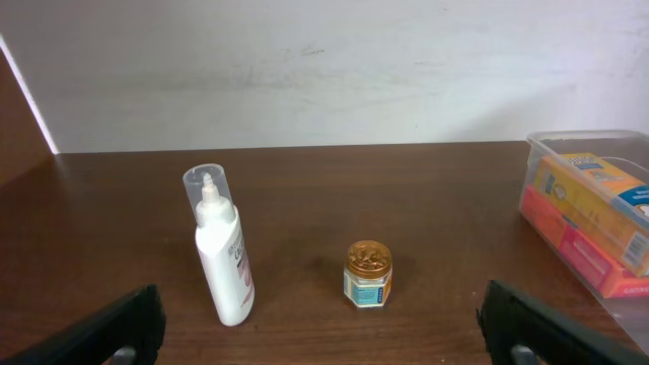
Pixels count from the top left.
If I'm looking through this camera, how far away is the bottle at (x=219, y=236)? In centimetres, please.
24.0
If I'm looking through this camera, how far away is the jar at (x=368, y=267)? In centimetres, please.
28.0
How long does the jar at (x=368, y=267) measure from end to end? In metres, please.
0.059
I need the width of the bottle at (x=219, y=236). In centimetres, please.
3.3
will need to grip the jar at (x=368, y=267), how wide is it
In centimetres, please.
4.1
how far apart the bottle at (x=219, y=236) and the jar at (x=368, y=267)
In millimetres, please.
125
